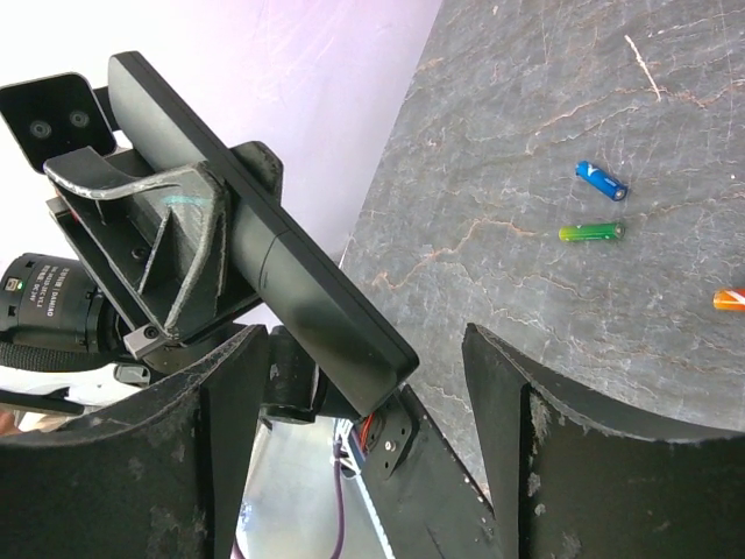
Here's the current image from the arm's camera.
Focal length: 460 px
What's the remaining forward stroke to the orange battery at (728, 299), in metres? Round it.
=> 0.05 m
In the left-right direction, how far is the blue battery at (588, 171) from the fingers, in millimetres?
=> right: 151 mm
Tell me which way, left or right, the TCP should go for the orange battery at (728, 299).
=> right
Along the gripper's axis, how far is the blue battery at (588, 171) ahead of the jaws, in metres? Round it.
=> 0.17 m
